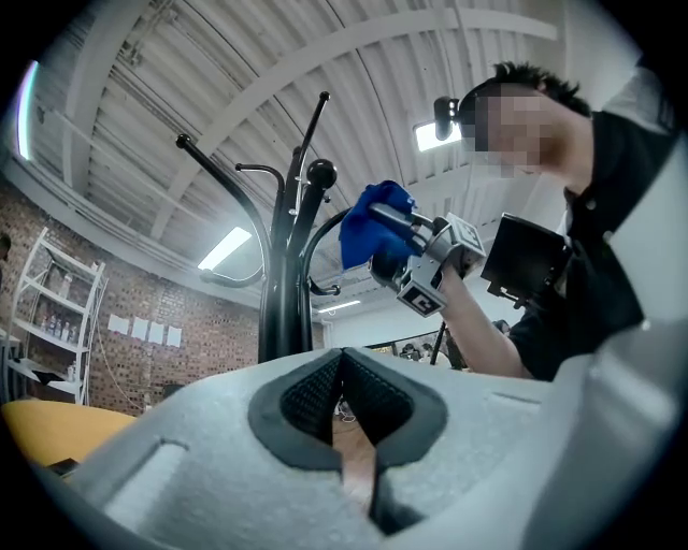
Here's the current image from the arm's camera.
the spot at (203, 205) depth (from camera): 5.7 ft
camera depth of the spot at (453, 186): 6.4 ft
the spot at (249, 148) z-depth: 4.3 ft
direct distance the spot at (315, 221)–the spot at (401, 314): 12.6 ft
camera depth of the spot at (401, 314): 15.5 ft
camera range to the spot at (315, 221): 7.7 ft
